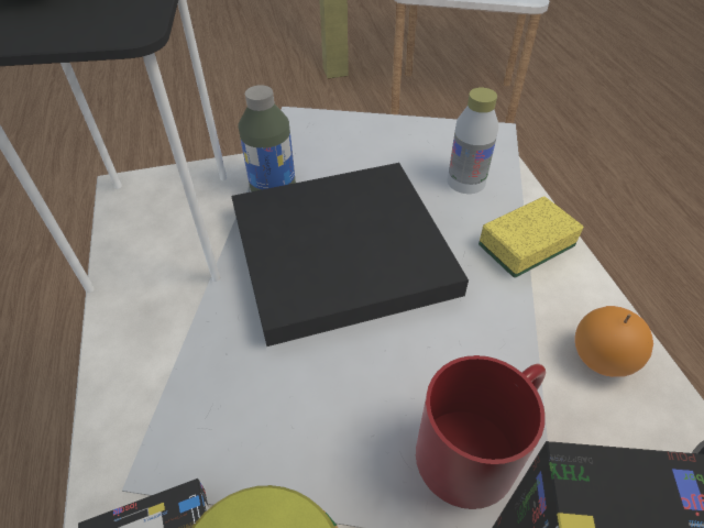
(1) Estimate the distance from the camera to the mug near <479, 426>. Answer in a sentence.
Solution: The image puts the mug near <479, 426> at a depth of 45.5 cm.
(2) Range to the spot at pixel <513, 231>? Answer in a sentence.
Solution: The depth at the spot at pixel <513, 231> is 57.1 cm.
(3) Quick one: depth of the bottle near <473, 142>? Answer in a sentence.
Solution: The bottle near <473, 142> lies at roughly 60.3 cm from the camera.
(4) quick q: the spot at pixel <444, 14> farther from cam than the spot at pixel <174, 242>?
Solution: Yes
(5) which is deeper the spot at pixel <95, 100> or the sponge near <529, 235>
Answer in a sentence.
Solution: Checking the spot at pixel <95, 100> against the sponge near <529, 235>, the farther from the camera turns out to be the spot at pixel <95, 100>.
